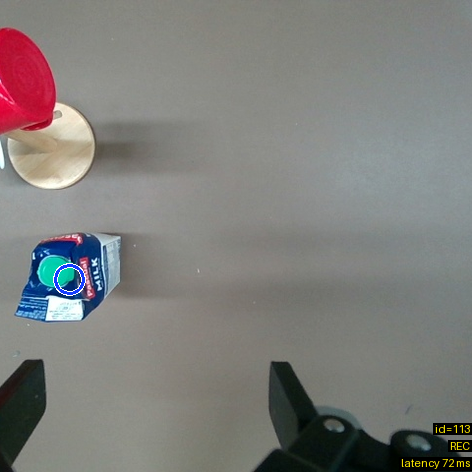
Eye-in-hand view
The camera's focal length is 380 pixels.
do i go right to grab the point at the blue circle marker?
No
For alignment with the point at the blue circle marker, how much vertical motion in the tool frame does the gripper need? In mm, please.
Up 3 mm
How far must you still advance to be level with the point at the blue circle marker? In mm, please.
Around 219 mm
